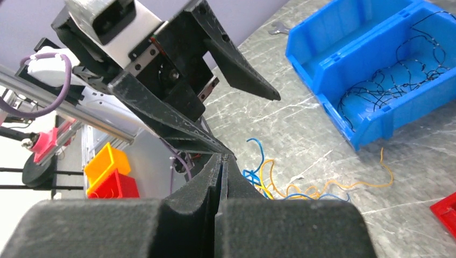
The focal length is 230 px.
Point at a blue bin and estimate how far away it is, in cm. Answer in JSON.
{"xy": [377, 92], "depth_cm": 49.0}
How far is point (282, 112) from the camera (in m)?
0.599
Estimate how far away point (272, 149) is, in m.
0.568
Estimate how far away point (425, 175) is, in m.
0.391
